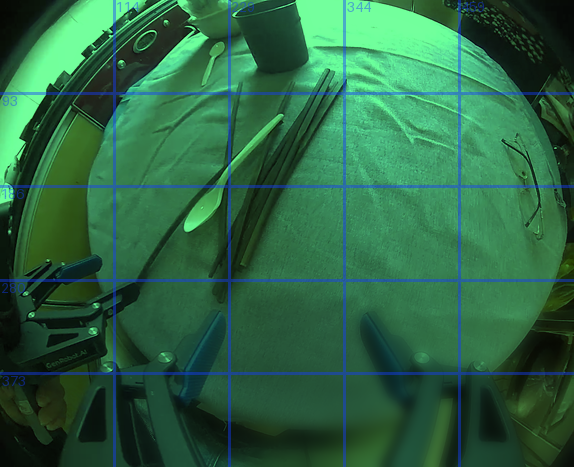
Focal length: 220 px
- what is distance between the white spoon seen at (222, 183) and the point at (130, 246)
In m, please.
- 0.151 m
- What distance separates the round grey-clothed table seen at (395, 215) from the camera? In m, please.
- 0.166 m
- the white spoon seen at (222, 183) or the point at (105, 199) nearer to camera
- The white spoon seen at (222, 183)
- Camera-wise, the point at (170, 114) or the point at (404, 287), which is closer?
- The point at (404, 287)
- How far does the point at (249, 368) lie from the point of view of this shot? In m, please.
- 0.170 m
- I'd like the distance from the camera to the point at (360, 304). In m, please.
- 0.161 m
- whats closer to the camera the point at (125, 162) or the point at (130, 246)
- The point at (130, 246)
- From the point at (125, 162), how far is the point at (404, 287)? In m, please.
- 0.408 m
